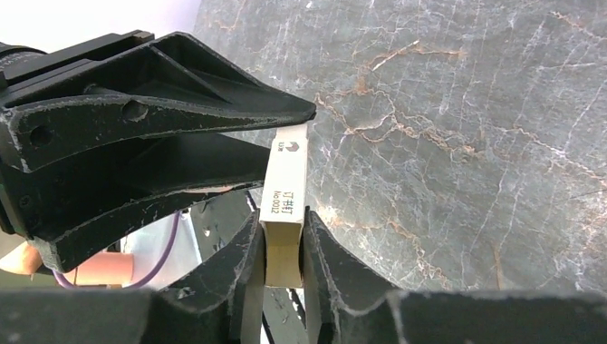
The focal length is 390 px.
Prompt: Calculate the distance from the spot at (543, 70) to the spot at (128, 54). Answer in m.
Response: I'd say 0.161 m.

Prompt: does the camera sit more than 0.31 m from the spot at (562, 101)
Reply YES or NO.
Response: NO

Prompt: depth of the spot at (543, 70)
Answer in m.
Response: Close to 0.142 m.

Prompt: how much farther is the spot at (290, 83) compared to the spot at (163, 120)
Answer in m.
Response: Around 0.157 m, I think.

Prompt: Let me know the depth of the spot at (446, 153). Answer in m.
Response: Depth: 0.173 m.

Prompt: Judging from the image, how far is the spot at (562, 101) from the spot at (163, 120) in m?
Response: 0.143 m

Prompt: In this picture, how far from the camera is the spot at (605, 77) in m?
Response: Close to 0.125 m.

